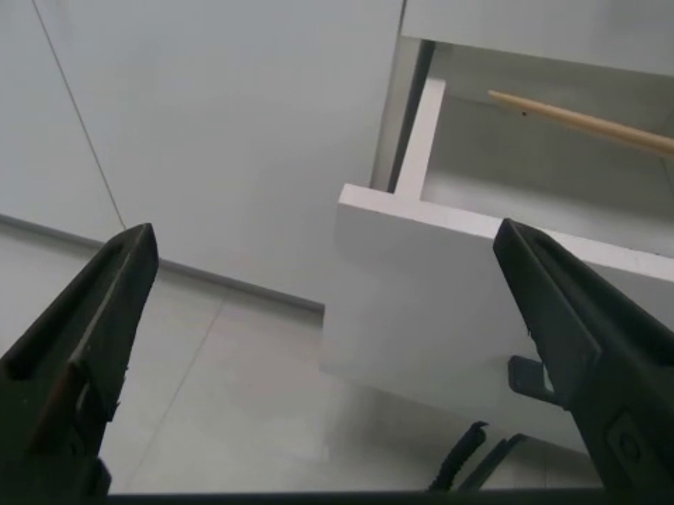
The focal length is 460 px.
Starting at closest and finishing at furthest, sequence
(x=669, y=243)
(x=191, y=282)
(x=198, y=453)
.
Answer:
(x=669, y=243), (x=198, y=453), (x=191, y=282)

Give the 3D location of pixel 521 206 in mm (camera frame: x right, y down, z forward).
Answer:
(199, -50, 521)

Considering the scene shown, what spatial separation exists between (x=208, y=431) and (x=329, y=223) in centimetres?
35.8

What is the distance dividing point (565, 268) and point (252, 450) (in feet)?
2.043

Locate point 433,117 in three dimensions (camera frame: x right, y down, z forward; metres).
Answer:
(0.082, -0.118, 0.410)

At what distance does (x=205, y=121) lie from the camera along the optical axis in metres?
0.501

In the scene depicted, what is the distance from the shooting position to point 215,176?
557 mm

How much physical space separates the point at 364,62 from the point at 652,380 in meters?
0.385

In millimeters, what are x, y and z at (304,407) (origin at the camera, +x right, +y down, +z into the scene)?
(-53, 235, 693)

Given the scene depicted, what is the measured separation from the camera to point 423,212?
10.33 inches

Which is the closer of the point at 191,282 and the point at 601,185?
the point at 601,185

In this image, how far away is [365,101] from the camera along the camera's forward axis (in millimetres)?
441

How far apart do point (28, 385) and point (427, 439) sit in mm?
684

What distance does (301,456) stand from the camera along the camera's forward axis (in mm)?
645

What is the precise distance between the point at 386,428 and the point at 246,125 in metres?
0.473

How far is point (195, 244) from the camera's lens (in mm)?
667

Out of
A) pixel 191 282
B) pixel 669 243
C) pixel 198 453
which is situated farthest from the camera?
pixel 191 282

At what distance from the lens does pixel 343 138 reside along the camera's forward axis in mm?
478

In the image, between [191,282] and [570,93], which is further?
[191,282]

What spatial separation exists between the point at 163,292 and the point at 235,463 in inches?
12.86

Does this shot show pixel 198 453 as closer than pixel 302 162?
No

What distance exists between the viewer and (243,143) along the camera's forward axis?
0.512 meters

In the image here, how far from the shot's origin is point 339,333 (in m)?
0.354
